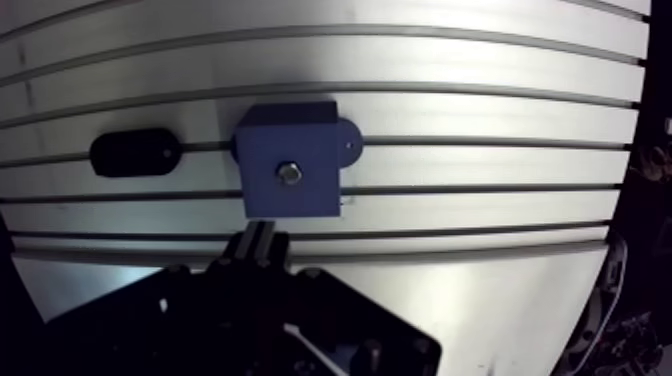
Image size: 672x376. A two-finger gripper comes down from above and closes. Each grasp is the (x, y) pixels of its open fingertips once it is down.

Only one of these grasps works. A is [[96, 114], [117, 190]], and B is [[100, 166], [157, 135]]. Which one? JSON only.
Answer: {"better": "A", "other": "finger_hits_object"}

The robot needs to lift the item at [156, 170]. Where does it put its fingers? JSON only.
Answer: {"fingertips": [[131, 114], [142, 185]]}

